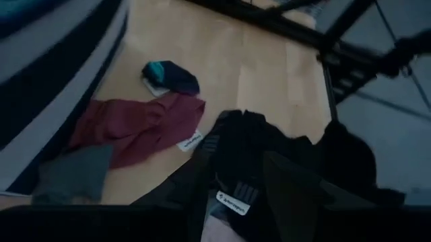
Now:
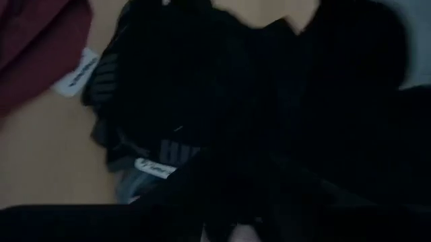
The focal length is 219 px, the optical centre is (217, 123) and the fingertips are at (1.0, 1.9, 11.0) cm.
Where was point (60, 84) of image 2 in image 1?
[180, 144]
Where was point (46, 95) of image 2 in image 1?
[174, 148]
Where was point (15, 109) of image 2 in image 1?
[157, 152]
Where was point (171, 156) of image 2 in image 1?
[240, 193]
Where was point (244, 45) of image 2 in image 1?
[286, 145]
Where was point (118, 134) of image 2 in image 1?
[215, 174]
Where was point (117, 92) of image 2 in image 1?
[216, 153]
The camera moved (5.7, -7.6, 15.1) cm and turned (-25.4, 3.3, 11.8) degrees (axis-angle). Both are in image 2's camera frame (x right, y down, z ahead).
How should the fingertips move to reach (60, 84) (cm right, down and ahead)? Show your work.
Same point in image 1: (180, 144)
Lens distortion: small
Without the rotation = (180, 144) rotated by (25.4, -3.3, -11.8) degrees = (159, 53)
Parallax in x = 159 - 60 = 99 px
Pixels from centre = 159 - 217 = -58 px
Depth = (focal length × move right - pixels from centre × move ahead) / parallax = (219 × 5.7 - (-58) × 15.1) / 99 = (1248.3 - (-875.8)) / 99 = 2124.1 / 99 = 21.5 cm
Right of the camera ≈ -15.6 cm
Down from the camera ≈ -3.9 cm
From the fingertips = (right, down, depth) - fingertips = (-15.6, -3.9, 21.5) - (1.0, 1.9, 11.0) = (-16.6, -5.8, 10.5) cm
Is that point where the fingertips would close? no
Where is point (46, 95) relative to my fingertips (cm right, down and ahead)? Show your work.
Same point in image 1: (174, 148)
Lens distortion: small
Without the rotation = (174, 148) rotated by (25.4, -3.3, -11.8) degrees = (155, 59)
Parallax in x = 155 - 46 = 109 px
Pixels from centre = 155 - 217 = -62 px
Depth = (focal length × move right - pixels from centre × move ahead) / parallax = (219 × 5.7 - (-62) × 15.1) / 109 = (1248.3 - (-936.2)) / 109 = 2184.5 / 109 = 20.0 cm
Right of the camera ≈ -15.8 cm
Down from the camera ≈ -2.6 cm
From the fingertips = (right, down, depth) - fingertips = (-15.8, -2.6, 20.0) - (1.0, 1.9, 11.0) = (-16.8, -4.5, 9.0) cm
Is that point where the fingertips would close? no
